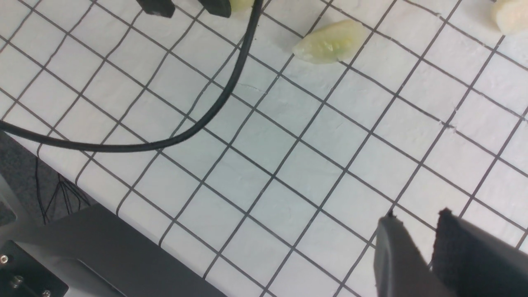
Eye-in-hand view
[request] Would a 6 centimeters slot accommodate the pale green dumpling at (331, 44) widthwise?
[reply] yes
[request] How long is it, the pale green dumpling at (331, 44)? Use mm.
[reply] approx. 69 millimeters
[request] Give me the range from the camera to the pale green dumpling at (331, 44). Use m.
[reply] approx. 0.322 meters
